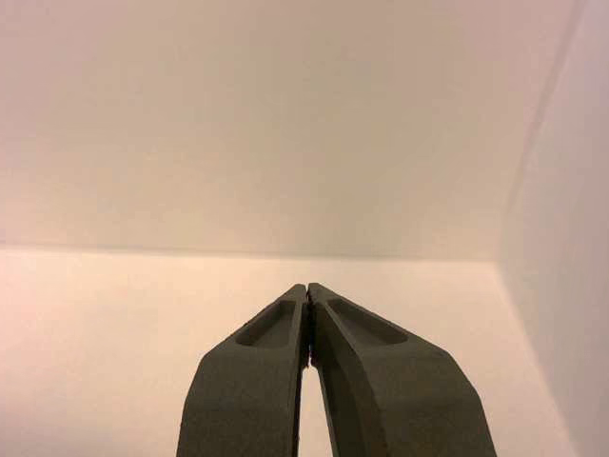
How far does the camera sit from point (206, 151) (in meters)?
0.388

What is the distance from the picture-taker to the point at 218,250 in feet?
1.522

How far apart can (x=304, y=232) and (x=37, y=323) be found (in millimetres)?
298

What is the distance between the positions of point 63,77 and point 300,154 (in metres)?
0.220

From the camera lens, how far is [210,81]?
348 millimetres

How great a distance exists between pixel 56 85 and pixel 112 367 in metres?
0.268

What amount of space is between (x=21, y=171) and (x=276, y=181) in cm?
25.7

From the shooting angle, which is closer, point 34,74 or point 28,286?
point 34,74

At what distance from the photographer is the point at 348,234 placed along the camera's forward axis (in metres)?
0.455

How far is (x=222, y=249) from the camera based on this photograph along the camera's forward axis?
0.463m

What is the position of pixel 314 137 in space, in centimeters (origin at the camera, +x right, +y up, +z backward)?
(0.9, 8.6, -38.5)

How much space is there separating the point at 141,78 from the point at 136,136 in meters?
0.056

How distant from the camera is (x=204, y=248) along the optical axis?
1.511 ft

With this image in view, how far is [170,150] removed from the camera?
0.385 m

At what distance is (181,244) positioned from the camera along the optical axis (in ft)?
1.494

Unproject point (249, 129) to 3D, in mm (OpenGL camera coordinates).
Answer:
(-52, 92, -377)

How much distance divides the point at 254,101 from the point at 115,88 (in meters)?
0.122

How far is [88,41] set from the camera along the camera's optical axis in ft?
1.052

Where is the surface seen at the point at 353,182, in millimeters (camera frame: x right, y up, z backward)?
(49, 47, -417)

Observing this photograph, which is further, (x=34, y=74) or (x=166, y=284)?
(x=166, y=284)
